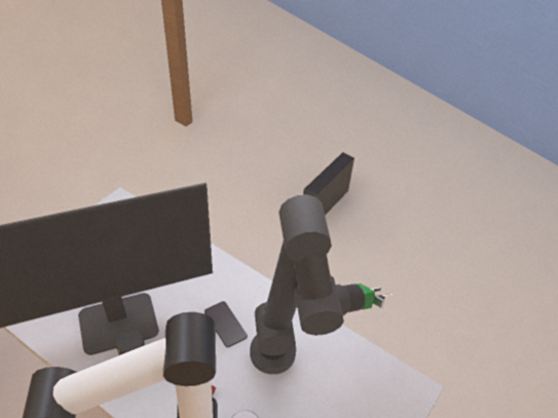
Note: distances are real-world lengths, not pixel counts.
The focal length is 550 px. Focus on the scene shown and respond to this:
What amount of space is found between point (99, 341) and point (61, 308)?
0.16 metres

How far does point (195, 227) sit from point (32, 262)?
1.353ft

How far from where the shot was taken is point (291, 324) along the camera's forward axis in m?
1.51

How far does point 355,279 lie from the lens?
9.384 feet

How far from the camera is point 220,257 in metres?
1.88

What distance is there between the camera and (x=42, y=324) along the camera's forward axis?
166.9cm

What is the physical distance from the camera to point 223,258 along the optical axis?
1.88 m

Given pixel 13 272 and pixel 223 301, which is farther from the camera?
pixel 223 301

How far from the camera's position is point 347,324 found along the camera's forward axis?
2.67 meters

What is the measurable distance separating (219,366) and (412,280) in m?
1.55

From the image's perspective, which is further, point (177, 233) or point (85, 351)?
point (85, 351)

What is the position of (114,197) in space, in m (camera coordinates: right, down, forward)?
(-0.609, -0.041, 2.056)

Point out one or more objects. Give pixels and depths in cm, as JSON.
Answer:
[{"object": "monitor", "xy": [93, 263], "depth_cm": 145.7}, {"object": "phone", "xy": [226, 324], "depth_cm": 168.7}]

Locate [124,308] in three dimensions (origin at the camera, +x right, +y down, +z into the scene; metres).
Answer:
(-0.466, 0.302, 1.672)

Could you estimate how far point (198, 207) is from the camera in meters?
1.45

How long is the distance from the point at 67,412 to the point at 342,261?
6.689 feet

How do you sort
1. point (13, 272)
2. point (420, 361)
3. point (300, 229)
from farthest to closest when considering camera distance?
point (420, 361)
point (13, 272)
point (300, 229)

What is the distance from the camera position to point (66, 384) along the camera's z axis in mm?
1055
